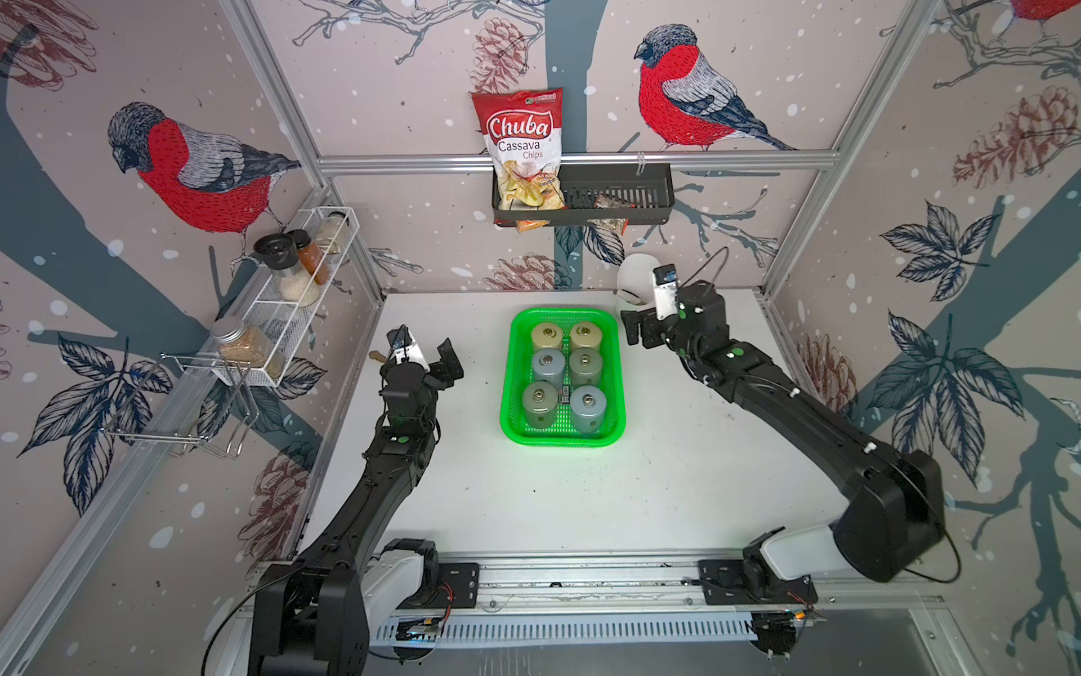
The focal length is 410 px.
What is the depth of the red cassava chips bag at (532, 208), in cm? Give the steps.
Endpoints: (500, 209), (565, 207)
Real size: about 14.1 cm
Apparent size = sqrt((565 - 500)^2 + (209 - 207)^2) = 65 px
Depth = focal length * real size / apparent size = 410 * 14.1 / 65 = 88.9 cm
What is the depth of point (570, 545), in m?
0.79
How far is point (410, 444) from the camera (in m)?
0.61
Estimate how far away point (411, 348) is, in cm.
69.8
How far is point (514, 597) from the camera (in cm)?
73.4
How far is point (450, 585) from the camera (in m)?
0.74
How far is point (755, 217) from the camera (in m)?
1.11
